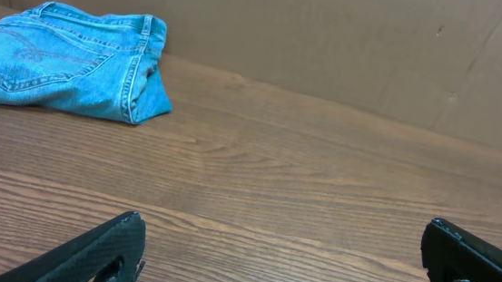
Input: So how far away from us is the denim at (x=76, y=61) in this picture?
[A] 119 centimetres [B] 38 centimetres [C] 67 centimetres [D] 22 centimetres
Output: [B] 38 centimetres
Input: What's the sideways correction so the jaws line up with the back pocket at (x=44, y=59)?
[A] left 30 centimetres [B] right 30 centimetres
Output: [A] left 30 centimetres
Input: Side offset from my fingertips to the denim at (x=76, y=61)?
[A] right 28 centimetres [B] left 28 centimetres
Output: [B] left 28 centimetres
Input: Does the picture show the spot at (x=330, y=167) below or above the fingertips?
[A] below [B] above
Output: [B] above
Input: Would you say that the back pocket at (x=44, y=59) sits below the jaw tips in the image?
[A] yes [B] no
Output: [B] no
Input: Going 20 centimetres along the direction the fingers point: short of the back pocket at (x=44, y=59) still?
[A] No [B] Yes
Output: [B] Yes
